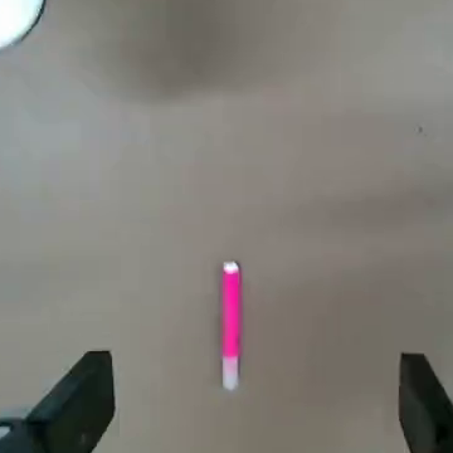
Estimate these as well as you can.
lateral gap to the pink pen at <230, 322>	0.052 meters to the left.
the pink pen at <230, 322> depth (from camera)	0.494 meters.
